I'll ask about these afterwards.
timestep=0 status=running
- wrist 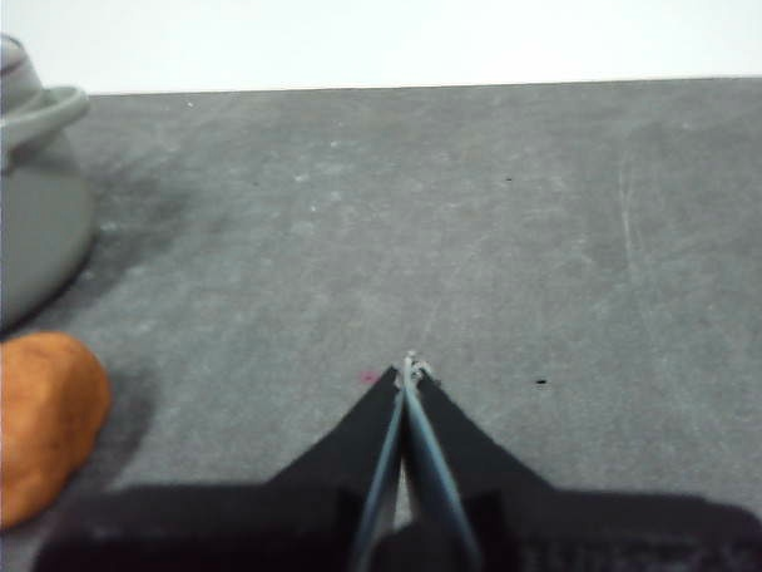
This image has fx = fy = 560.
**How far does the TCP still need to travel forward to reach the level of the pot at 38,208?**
About 20.4 cm along the axis.

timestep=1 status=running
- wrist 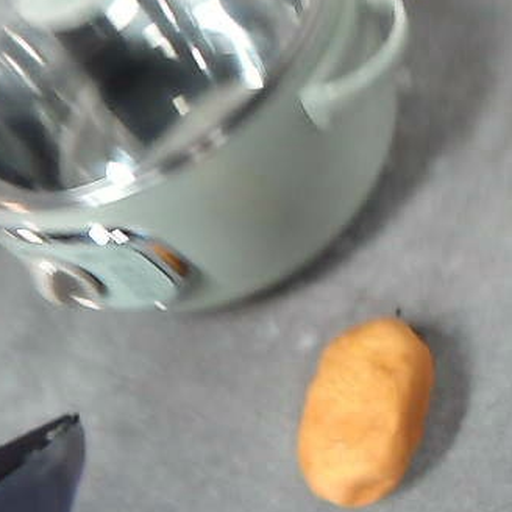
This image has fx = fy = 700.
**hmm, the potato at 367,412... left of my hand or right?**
right

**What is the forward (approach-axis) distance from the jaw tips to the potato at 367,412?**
Roughly 16.0 cm.

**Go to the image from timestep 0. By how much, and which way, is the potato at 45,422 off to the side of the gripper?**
14.5 cm left, roughly.

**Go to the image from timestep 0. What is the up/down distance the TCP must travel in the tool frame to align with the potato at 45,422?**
Go 6.6 cm down.

